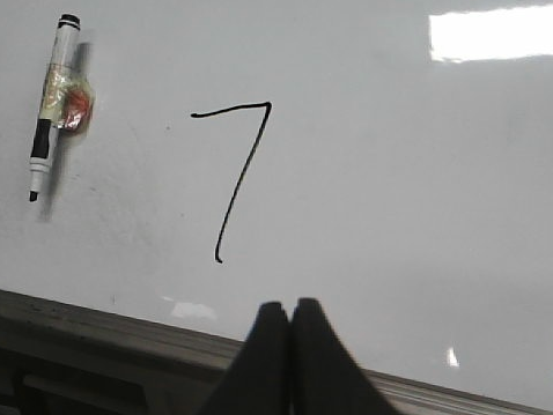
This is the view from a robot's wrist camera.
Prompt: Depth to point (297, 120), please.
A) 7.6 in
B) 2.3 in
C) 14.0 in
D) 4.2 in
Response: C

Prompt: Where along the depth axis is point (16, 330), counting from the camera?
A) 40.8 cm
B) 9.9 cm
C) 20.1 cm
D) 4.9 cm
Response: A

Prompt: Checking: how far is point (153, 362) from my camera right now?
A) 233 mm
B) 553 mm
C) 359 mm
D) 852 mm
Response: C

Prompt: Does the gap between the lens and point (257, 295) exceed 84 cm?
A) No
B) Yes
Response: A

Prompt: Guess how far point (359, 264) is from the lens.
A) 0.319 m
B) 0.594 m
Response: A

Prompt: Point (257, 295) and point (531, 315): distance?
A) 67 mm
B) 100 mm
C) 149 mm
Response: C

